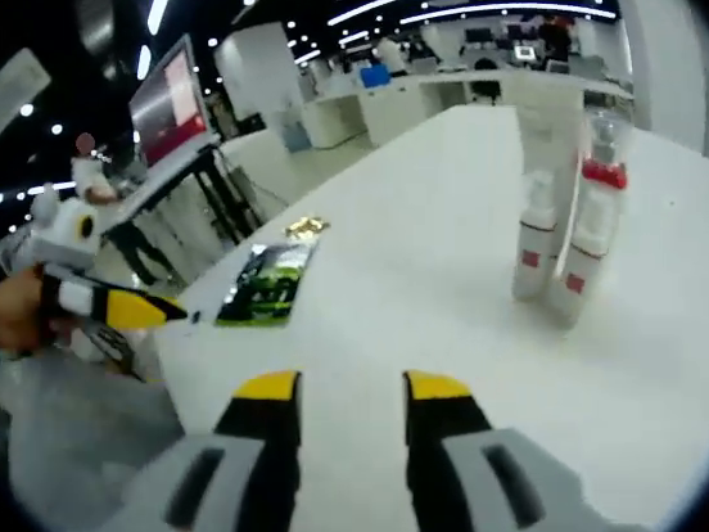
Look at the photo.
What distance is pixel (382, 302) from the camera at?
~0.262 m
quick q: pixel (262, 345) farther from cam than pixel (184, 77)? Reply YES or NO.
NO
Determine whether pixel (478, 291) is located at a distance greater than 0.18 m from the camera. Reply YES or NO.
YES
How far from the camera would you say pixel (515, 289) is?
~0.210 m
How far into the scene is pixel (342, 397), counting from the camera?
~0.197 m
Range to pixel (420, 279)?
~0.271 m
